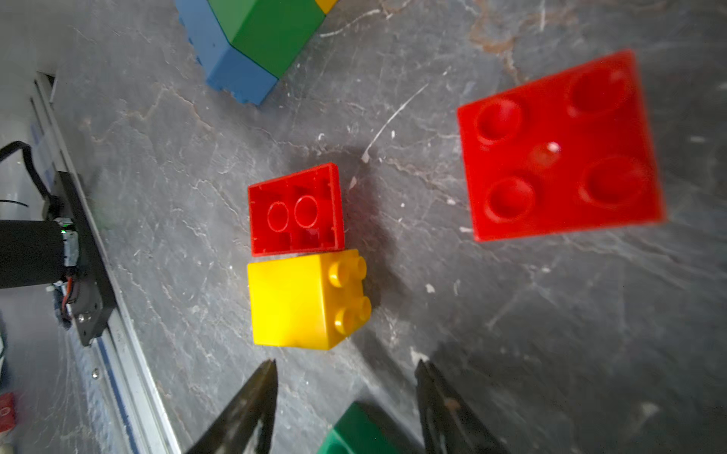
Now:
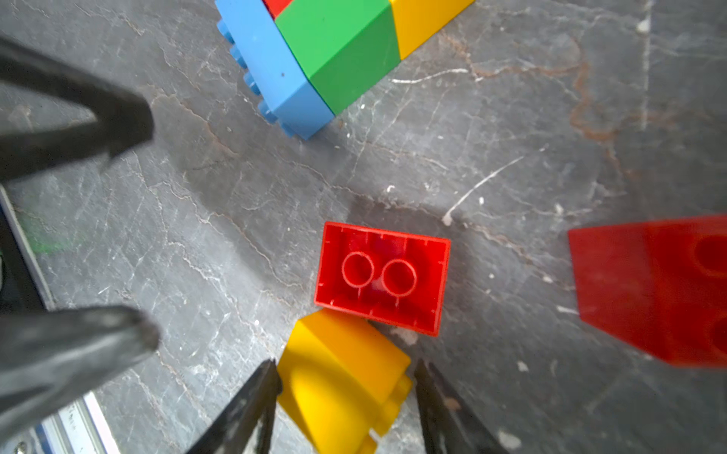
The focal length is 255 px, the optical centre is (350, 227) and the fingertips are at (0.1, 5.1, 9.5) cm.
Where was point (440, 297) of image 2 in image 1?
[335, 214]
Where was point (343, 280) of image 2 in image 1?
[270, 229]
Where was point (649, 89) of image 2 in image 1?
out of view
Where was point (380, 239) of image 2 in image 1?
[289, 183]
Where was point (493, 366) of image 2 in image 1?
[405, 290]
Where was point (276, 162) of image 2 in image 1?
[239, 129]
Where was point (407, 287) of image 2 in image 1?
[313, 217]
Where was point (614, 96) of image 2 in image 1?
[512, 2]
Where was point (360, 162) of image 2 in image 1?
[297, 117]
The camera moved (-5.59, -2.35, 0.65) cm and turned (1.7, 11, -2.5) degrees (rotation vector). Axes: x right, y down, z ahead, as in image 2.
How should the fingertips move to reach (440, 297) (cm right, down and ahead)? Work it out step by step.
In image 1: (335, 214)
Lens distortion: small
Corrected for the turn = (335, 214) rotated by (-1.7, -11, 2.5) degrees = (285, 220)
Shift in x = 285 - 440 = -155 px
Pixels from centre = 285 - 350 = -65 px
Depth = (focal length * move right - pixels from centre * move ahead) / shift = (255 * (-5.59) - (-65) * 0.65) / (-155) = (-1425.45 - (-42.25)) / (-155) = -1383.2 / (-155) = 8.9 cm
Right of the camera: about 3.2 cm
Down from the camera: about 2.3 cm
From the fingertips = (right, down, depth) - fingertips = (3.2, 2.3, 8.9) - (0.1, 5.1, 9.5) = (3.1, -2.8, -0.6) cm
Would the fingertips close on that exact spot? no
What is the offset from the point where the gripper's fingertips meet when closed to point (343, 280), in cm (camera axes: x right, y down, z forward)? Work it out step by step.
In image 1: (270, 229)
Lens distortion: small
Corrected for the turn = (270, 229) rotated by (-1.7, -11, 2.5) degrees = (212, 232)
Shift in x = 212 - 343 = -131 px
Pixels from centre = 212 - 350 = -138 px
Depth = (focal length * move right - pixels from centre * move ahead) / shift = (255 * (-5.59) - (-138) * 0.65) / (-131) = (-1425.45 - (-89.7)) / (-131) = -1335.75 / (-131) = 10.2 cm
Right of the camera = (x - centre x) * depth / focal length = (343 - 350) * 10.2 / 255 = -0.3 cm
Down from the camera = (y - centre y) * depth / focal length = (280 - 227) * 10.2 / 255 = 2.1 cm
From the fingertips = (right, down, depth) - fingertips = (-0.3, 2.1, 10.2) - (0.1, 5.1, 9.5) = (-0.4, -3.0, 0.7) cm
Would the fingertips close on that exact spot? no
